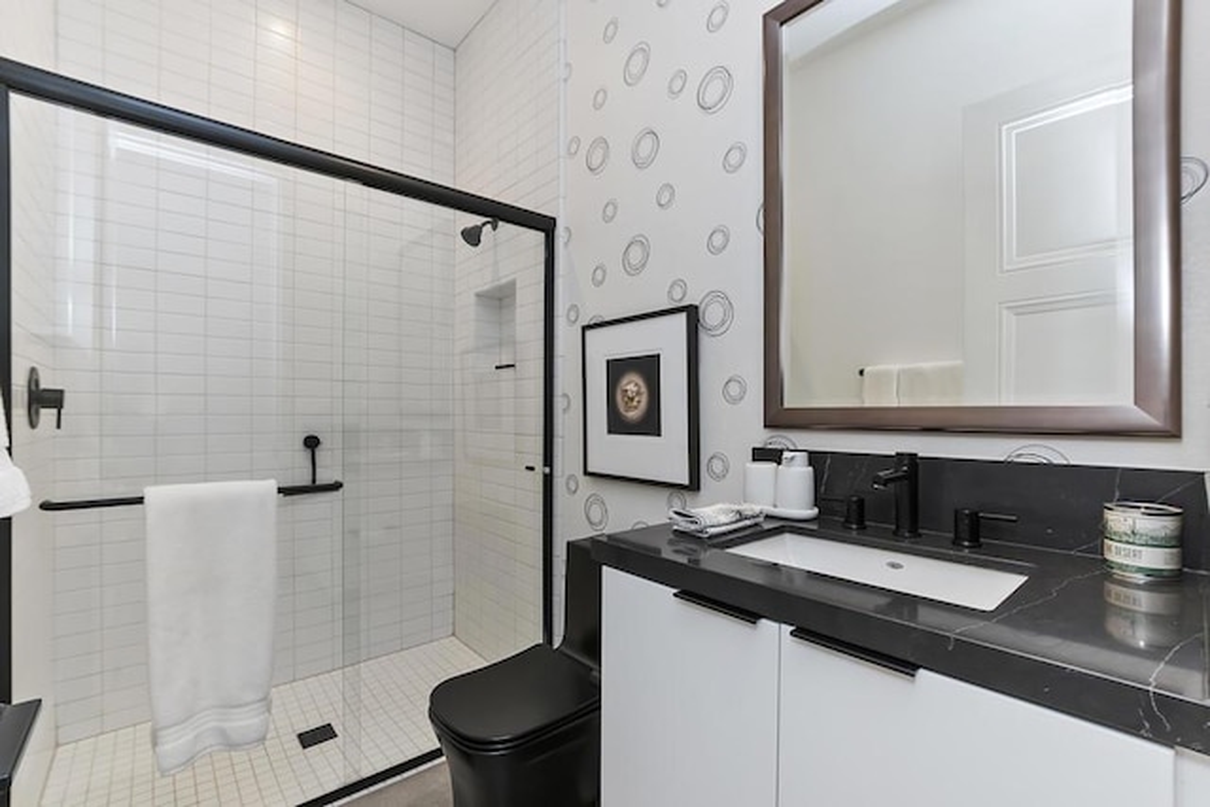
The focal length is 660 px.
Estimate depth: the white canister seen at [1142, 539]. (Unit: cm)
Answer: I'd estimate 82.7 cm.
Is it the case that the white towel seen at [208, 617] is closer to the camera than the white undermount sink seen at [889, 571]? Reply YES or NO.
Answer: NO
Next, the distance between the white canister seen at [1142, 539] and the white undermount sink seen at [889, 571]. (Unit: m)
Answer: 0.304 m or so.
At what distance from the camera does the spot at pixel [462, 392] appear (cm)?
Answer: Looks like 198.1 cm.
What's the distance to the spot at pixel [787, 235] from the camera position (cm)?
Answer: About 125.8 cm.
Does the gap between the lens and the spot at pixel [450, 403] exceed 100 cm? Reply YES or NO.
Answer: YES
